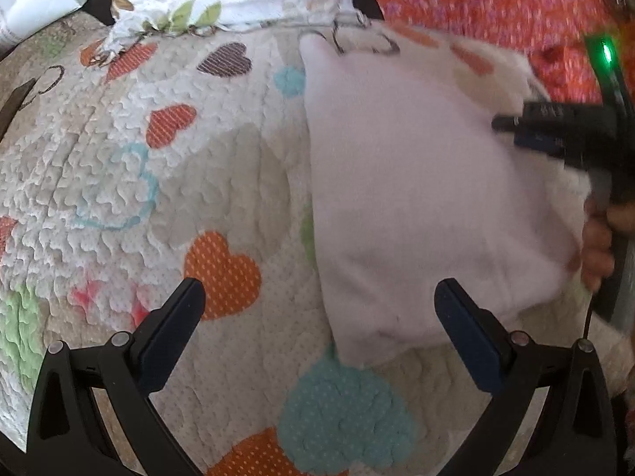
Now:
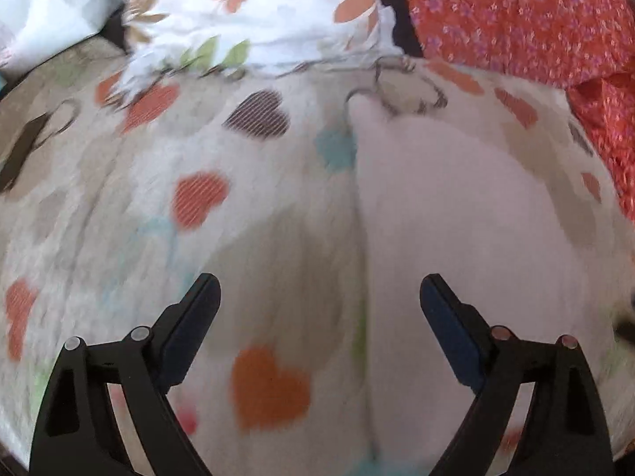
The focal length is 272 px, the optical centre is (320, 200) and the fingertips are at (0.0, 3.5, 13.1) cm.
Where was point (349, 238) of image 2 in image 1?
[299, 144]
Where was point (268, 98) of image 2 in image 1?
[235, 48]
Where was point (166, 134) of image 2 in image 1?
[144, 79]
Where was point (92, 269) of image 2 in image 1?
[69, 193]
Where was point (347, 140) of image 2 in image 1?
[302, 74]
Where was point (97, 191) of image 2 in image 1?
[79, 130]
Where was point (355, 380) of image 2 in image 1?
[305, 266]
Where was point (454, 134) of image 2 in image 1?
[404, 76]
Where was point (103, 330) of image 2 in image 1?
[74, 240]
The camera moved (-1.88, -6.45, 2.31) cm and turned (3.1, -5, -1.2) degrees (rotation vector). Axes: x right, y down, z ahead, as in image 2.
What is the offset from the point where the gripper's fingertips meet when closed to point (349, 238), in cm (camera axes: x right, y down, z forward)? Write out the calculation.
Same point in image 1: (299, 144)
Lens distortion: small
Without the rotation = (299, 144) rotated by (-3.1, 5, 1.2) degrees = (324, 159)
Parallax in y = 159 - 238 = -79 px
Pixels from centre = 159 - 200 = -41 px
Depth = (focal length · move down - pixels from centre · move ahead) / parallax = (272 · (-6.45) - (-41) · 2.31) / (-79) = (-1754.4 - (-94.71)) / (-79) = -1659.69 / (-79) = 21.0 cm
Right of the camera = (x - centre x) · depth / focal length = (349 - 320) · 21.0 / 272 = 2.2 cm
Down from the camera = (y - centre y) · depth / focal length = (238 - 200) · 21.0 / 272 = 2.9 cm
Offset = (right, down, depth) - fingertips = (2.2, 2.9, 21.0) - (0.0, 3.5, 13.1) = (2.2, -0.6, 7.9) cm
Would the fingertips close on that exact spot? no
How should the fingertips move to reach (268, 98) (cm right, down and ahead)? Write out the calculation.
Same point in image 1: (235, 48)
Lens distortion: too large to triangulate
Depth ≈ 30.4 cm
Right of the camera ≈ -6.1 cm
Down from the camera ≈ -12.2 cm
Offset = (right, down, depth) - fingertips = (-6.1, -12.2, 30.4) - (0.0, 3.5, 13.1) = (-6.1, -15.7, 17.3) cm
Would the fingertips close on that exact spot? no
